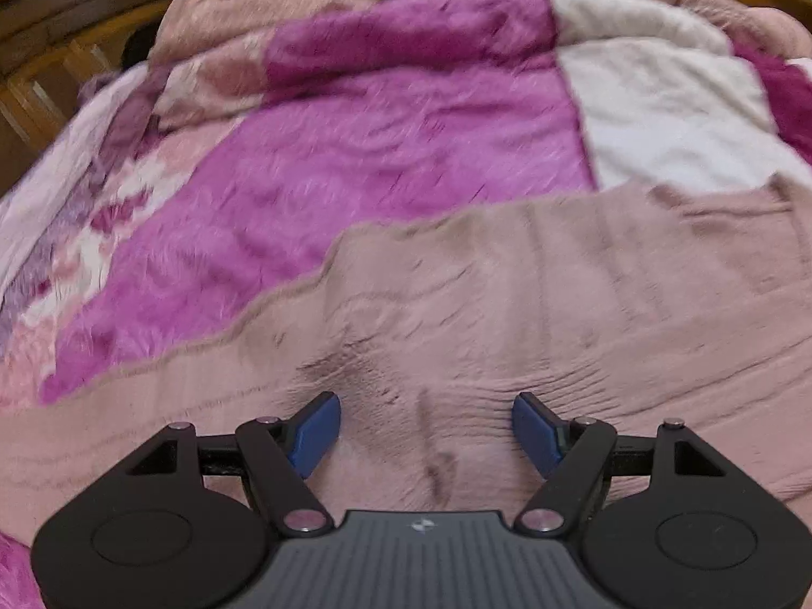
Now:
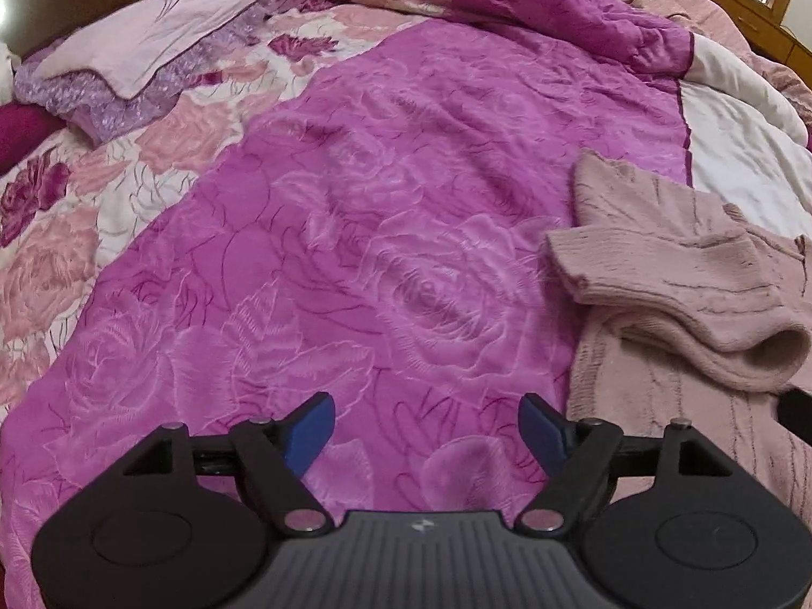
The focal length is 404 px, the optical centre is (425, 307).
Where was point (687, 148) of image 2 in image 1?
[580, 130]
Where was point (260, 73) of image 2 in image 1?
[77, 267]
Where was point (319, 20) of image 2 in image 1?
[144, 167]
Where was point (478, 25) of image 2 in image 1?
[302, 96]
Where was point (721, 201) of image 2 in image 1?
[645, 187]
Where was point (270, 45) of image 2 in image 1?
[92, 224]
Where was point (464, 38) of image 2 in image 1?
[282, 123]
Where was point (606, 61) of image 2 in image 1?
[456, 68]
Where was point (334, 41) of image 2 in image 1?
[149, 190]
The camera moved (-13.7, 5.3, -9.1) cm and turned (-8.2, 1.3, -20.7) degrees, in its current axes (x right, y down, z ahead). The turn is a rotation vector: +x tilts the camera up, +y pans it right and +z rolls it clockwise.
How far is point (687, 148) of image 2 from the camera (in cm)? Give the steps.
In image 1: (580, 130)
Lens distortion: too large to triangulate
Depth by eye: about 39.3 cm
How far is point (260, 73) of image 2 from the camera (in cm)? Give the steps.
In image 1: (77, 267)
Lens distortion: too large to triangulate
Depth by eye: about 36.1 cm
